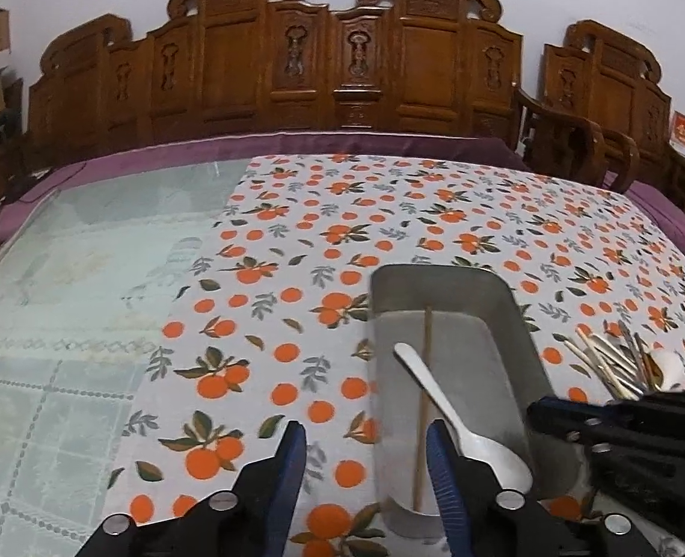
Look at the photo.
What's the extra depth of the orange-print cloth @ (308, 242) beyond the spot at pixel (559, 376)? 15.6 centimetres
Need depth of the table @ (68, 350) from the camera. 30.9 centimetres
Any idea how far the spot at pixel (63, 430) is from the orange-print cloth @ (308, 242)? 33.3 centimetres
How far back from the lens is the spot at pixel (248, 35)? 110.7 centimetres
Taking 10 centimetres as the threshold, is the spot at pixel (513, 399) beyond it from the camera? Yes
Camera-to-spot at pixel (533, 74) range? 115.8 centimetres
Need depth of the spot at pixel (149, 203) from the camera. 56.1 centimetres
